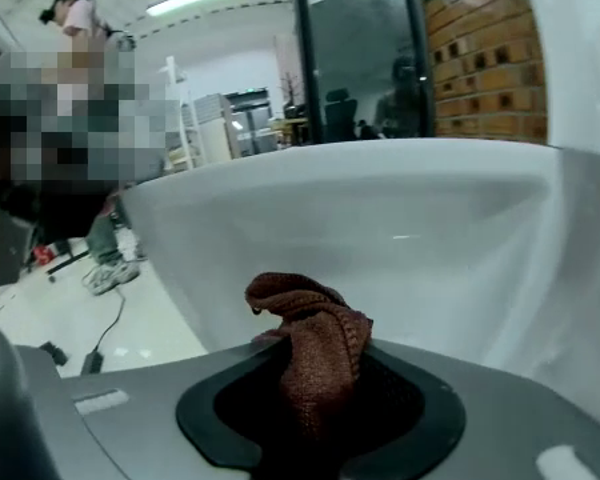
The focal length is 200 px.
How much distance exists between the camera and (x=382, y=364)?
0.218ft

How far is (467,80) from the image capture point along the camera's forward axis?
361mm

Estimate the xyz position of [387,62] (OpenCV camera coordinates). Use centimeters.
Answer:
(22.5, -48.7, 40.6)

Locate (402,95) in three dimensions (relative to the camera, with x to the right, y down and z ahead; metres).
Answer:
(0.267, -0.394, 0.431)

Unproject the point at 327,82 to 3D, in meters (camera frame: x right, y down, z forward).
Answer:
(0.072, -0.475, 0.508)

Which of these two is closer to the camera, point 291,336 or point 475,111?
point 291,336

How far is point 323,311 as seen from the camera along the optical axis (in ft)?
0.312

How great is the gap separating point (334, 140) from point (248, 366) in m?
0.638

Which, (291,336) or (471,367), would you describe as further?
(291,336)

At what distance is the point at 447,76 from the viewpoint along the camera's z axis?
1.391 ft

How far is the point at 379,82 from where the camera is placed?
0.444 metres

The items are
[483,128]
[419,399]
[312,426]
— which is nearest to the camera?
[419,399]

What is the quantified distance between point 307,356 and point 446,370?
0.056 m

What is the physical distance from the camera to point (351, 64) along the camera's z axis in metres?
0.454

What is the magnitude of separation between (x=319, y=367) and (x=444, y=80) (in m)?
0.804

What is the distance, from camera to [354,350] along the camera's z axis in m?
0.080

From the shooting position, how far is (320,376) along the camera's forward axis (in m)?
0.075

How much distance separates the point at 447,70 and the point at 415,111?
9.32 inches

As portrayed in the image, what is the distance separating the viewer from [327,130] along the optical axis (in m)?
0.575

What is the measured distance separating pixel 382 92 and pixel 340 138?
0.590 ft

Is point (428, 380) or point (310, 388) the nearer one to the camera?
point (428, 380)

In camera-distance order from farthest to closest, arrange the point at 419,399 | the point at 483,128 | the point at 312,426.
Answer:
the point at 483,128, the point at 312,426, the point at 419,399
